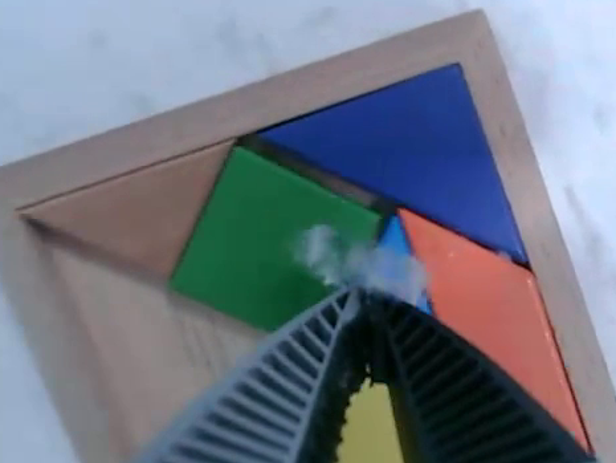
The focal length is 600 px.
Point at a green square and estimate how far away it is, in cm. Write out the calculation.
Pixel: (239, 267)
Edge pixels: (242, 320), (309, 181)
Size in pixels = √((309 − 242)² + (320 − 181)²) = 154 px
Real size ≈ 3.2 cm
Depth = focal length × real size ÷ size in pixels = 600 × 3.2 ÷ 154 = 12.5 cm
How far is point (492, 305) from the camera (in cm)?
12.7
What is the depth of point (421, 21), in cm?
12.5
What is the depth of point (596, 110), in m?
0.129
